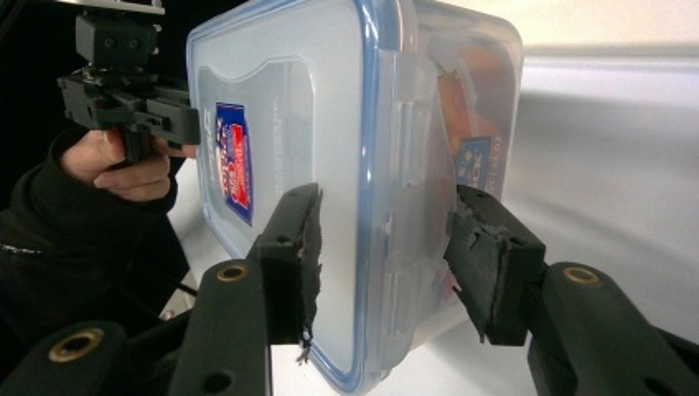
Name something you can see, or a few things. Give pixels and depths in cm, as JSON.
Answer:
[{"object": "container", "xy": [330, 108], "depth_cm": 9.2}]

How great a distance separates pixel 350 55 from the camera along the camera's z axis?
0.268ft

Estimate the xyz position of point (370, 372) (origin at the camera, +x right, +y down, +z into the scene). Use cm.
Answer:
(0.6, 4.7, 9.6)

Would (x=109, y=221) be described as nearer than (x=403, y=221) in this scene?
No

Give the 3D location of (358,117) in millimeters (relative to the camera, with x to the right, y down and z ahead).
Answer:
(2, -18, 83)

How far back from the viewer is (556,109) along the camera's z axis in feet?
0.61

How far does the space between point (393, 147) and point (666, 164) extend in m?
0.13

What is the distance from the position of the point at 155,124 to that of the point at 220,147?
2.60 inches

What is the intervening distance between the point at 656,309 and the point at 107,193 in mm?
373

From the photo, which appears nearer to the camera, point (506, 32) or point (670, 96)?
point (506, 32)

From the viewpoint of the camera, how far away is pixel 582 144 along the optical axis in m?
0.17

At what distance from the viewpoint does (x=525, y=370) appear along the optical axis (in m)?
0.14

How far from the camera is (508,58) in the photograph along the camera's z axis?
0.375ft

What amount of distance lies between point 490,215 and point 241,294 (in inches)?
2.26

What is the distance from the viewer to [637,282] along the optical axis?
13.3 cm

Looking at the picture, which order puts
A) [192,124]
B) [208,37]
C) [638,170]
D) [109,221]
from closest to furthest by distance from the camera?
[638,170] < [208,37] < [192,124] < [109,221]

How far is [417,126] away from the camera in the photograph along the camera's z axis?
82 mm

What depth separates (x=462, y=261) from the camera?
0.295 ft
